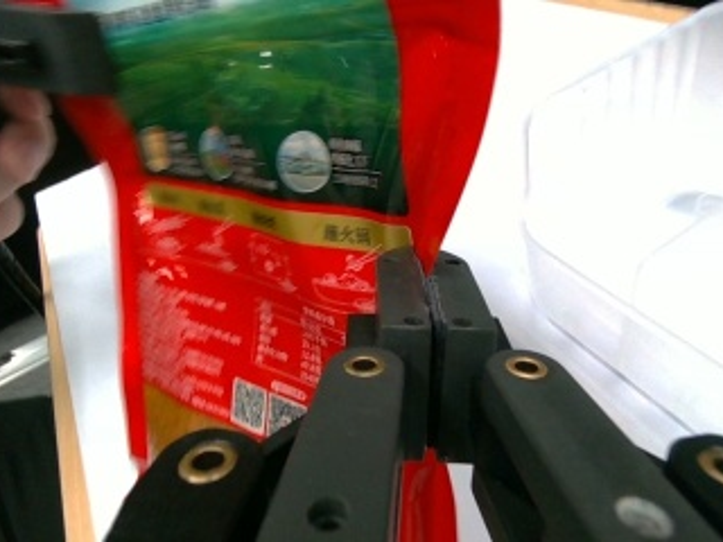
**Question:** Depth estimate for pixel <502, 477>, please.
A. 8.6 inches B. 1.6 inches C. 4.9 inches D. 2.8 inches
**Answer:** D

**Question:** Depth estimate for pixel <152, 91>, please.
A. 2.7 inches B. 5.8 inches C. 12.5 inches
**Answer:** B

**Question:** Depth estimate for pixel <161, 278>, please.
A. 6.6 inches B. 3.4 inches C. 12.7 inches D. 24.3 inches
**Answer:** A

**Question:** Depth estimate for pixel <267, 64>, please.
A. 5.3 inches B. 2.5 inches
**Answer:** A

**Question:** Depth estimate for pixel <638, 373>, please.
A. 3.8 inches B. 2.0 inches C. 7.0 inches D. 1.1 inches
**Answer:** C

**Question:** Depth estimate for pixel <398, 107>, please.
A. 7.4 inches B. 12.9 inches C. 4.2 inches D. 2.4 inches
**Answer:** C

